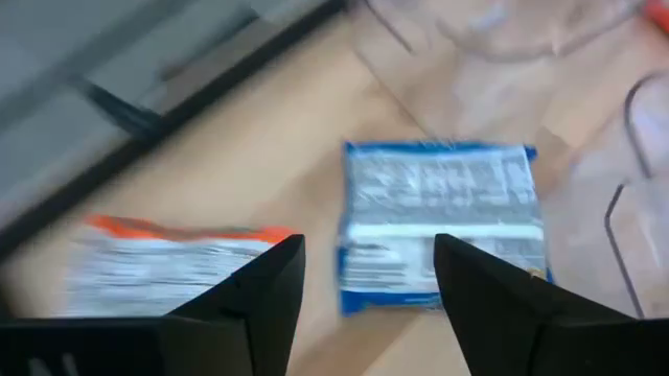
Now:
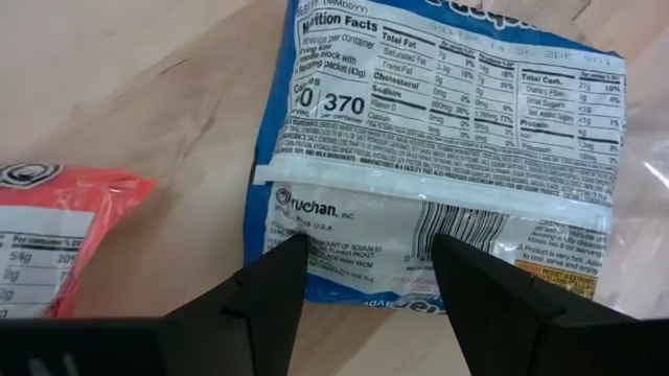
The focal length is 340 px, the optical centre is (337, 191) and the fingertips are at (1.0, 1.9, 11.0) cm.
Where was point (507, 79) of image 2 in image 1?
[460, 171]
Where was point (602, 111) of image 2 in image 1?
[517, 176]
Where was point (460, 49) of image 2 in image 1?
[431, 163]
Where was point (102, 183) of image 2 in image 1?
[277, 232]
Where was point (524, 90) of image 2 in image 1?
[470, 174]
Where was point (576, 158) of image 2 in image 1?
[507, 202]
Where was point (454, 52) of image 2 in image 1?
[428, 165]
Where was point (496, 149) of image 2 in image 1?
[459, 206]
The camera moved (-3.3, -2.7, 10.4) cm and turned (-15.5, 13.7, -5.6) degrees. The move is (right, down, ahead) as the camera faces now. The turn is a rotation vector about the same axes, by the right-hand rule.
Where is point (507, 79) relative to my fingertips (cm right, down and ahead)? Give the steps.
Match in image 1: (460, 171)
Lens distortion: small
Without the rotation = (460, 171) rotated by (15.5, -13.7, 5.6) degrees = (383, 87)
Disparity in x = 383 − 507 = -124 px
Pixels from centre = 383 − 337 = 46 px
Depth = (focal length × move right − pixels from centre × move ahead) / disparity = (340 × (-3.3) − 46 × 10.4) / (-124) = (-1122 − 478.4) / (-124) = -1600.4 / (-124) = 12.9 cm
Right of the camera = (x − centre x) × depth / focal length = (507 − 337) × 12.9 / 340 = 6.5 cm
Down from the camera = (y − centre y) × depth / focal length = (79 − 191) × 12.9 / 340 = -4.2 cm
From the fingertips = (right, down, depth) − fingertips = (6.5, -4.2, 12.9) − (1.0, 1.9, 11.0) = (5.5, -6.1, 1.9) cm
Is that point where the fingertips would close? no
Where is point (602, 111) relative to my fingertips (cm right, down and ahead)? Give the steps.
Match in image 1: (517, 176)
Lens distortion: small
Without the rotation = (517, 176) rotated by (15.5, -13.7, 5.6) degrees = (433, 99)
Disparity in x = 433 − 602 = -169 px
Pixels from centre = 433 − 337 = 96 px
Depth = (focal length × move right − pixels from centre × move ahead) / disparity = (340 × (-3.3) − 96 × 10.4) / (-169) = (-1122 − 998.4) / (-169) = -2120.4 / (-169) = 12.5 cm
Right of the camera ≈ 9.9 cm
Down from the camera ≈ -3.0 cm
From the fingertips = (right, down, depth) − fingertips = (9.9, -3.0, 12.5) − (1.0, 1.9, 11.0) = (8.9, -4.9, 1.5) cm
Is that point where the fingertips would close? no
